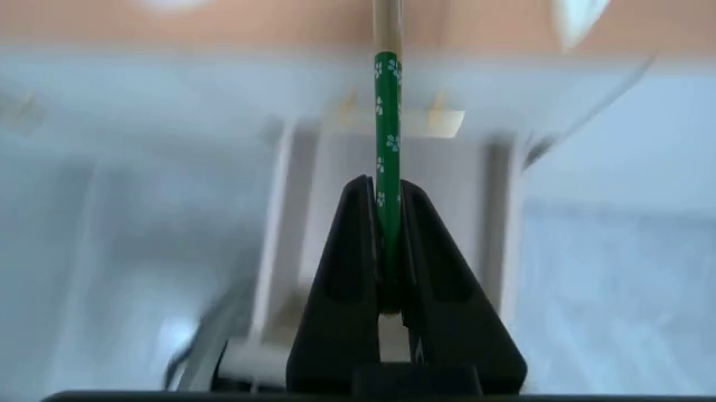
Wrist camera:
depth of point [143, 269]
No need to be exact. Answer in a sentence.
The z-distance from the camera to point [143, 269] is 1146 mm.
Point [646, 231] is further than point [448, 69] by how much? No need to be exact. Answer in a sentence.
From the viewpoint, point [646, 231] is farther than point [448, 69] by approximately 560 mm.
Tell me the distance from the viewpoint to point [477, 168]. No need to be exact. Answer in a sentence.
Relative to the camera, point [477, 168] sits at a depth of 643 mm.
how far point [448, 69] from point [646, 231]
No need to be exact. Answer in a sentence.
The estimated distance from point [646, 231] to point [448, 69] is 878 mm.
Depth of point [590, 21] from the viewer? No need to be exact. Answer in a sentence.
In this image, the depth of point [590, 21] is roughly 259 mm.
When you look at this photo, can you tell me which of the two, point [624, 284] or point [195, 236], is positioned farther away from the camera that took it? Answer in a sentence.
Of point [624, 284] and point [195, 236], the more distant from the viewpoint is point [195, 236].
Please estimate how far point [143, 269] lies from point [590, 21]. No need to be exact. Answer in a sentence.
The distance separating point [143, 269] and point [590, 21] is roughly 1266 mm.
